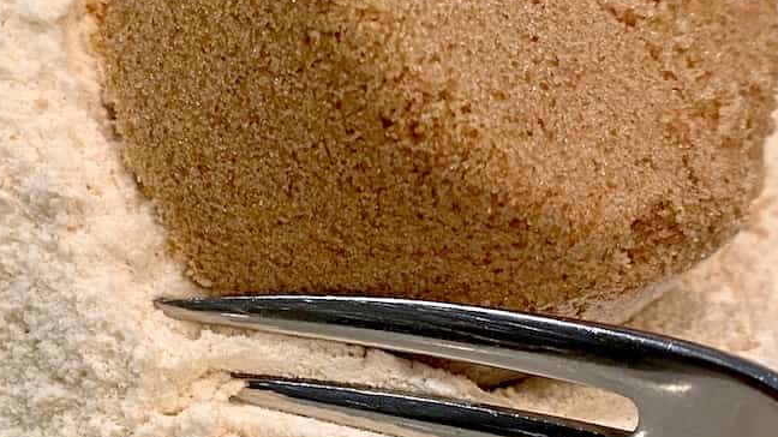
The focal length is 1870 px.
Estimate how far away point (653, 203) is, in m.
0.151
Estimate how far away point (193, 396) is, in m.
0.152
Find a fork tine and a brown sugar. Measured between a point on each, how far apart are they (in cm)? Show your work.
Fork tine: at (448, 336), depth ≈ 14.6 cm
Brown sugar: at (438, 19), depth ≈ 14.5 cm
Gap in the image plane ≈ 2.5 cm
Depth gap = 14.6 - 14.5 = 0.1 cm
Total distance = sqrt(gap in the image plane^2 + depth gap^2) = sqrt(2.5^2 + 0.1^2) = 2.5 cm
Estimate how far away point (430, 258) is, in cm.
15.0
